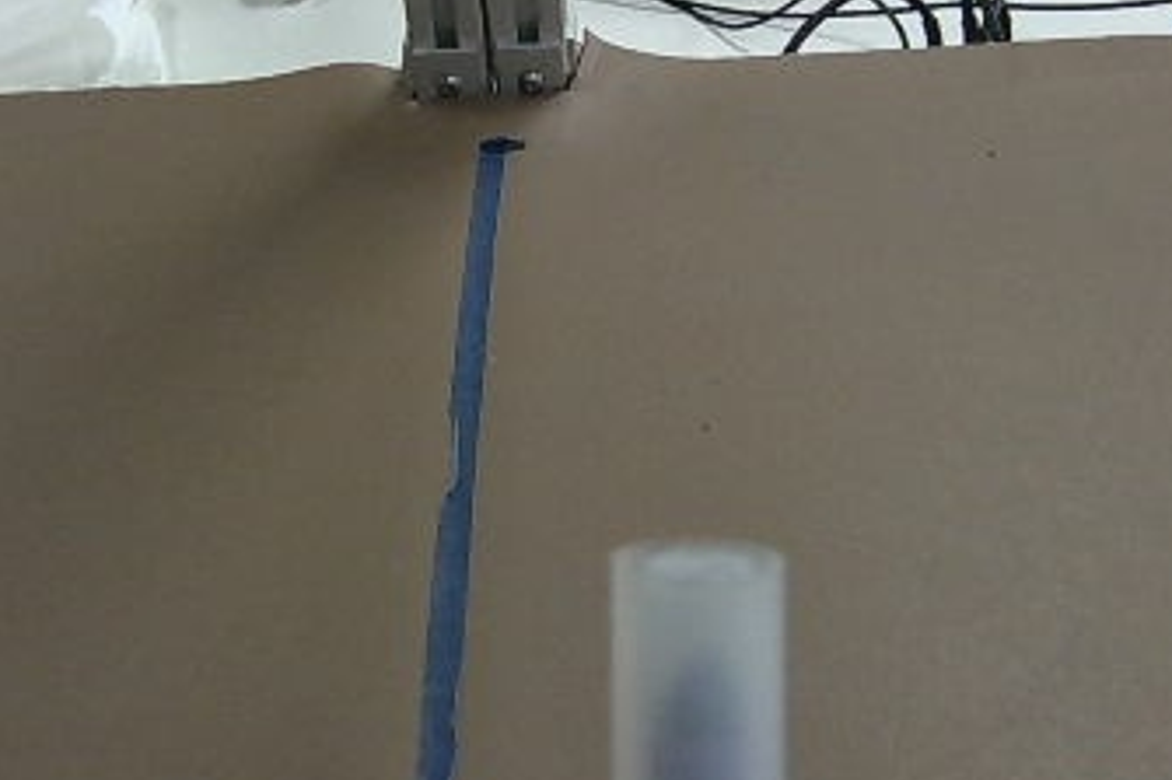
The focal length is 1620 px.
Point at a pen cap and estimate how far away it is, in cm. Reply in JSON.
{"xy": [697, 683], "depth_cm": 13.7}
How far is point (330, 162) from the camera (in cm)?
62.3
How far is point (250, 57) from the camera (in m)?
0.902
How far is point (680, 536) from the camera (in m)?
0.455
